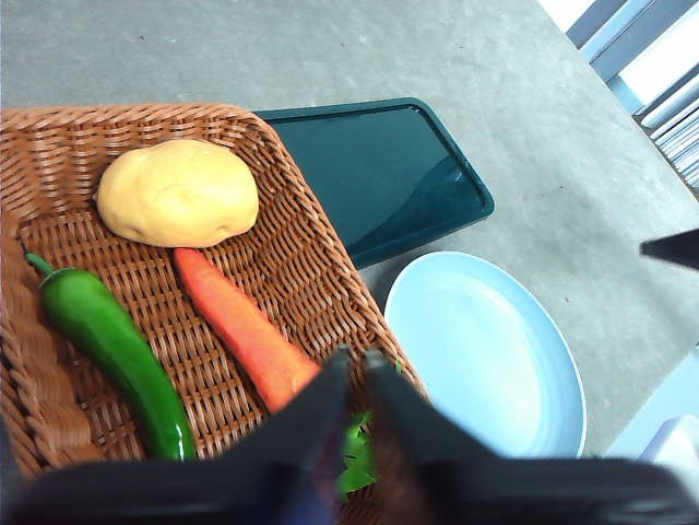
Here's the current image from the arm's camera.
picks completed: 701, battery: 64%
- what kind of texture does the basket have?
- a woven wicker texture
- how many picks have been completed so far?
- 701 picks have been completed.
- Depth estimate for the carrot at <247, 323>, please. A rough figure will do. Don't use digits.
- twenty-nine centimetres
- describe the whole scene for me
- a brown woven basket sits on a grey surface with a yellow potato, an orange carrot and a long green pepper inside, plus something bright green partly hidden behind the gripper. next to the basket are a dark green rectangular tray and a round pale blue plate, both empty. the blurry dark gripper is at the bottom of the view.
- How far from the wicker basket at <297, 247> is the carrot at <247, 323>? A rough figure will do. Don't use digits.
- seven centimetres
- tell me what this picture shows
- a brown wicker basket holding a potato, a carrot and a green pepper, with a dark tray and a pale blue plate beside it on a grey surface.
